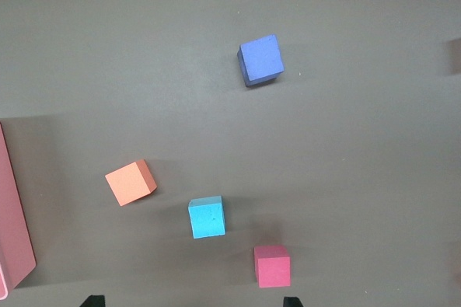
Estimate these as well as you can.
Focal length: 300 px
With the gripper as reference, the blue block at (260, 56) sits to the right.
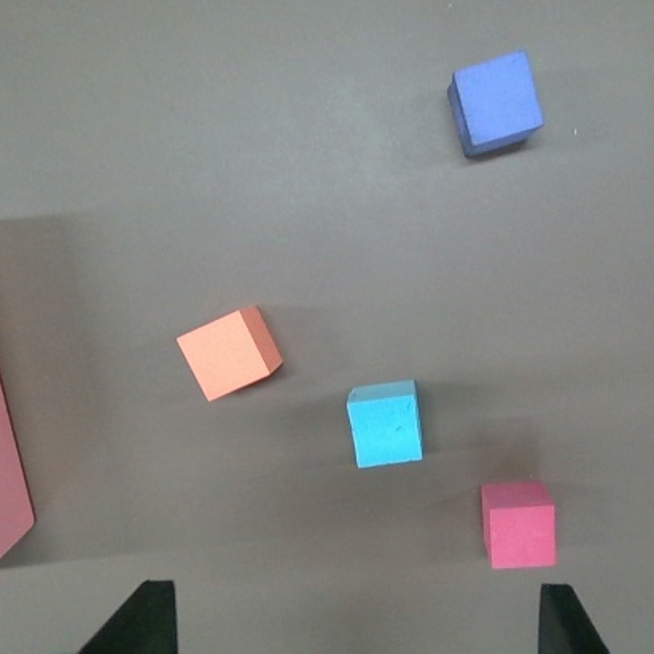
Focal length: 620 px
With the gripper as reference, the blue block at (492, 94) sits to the right.
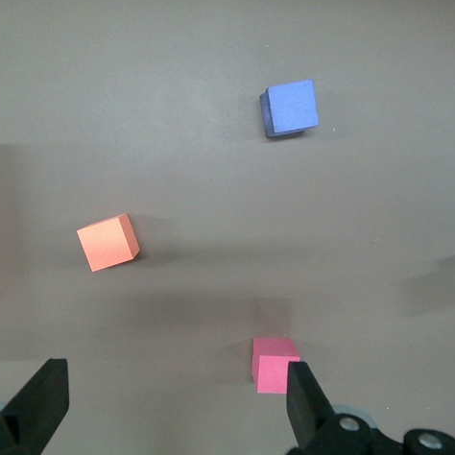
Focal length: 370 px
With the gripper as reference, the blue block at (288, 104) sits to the right.
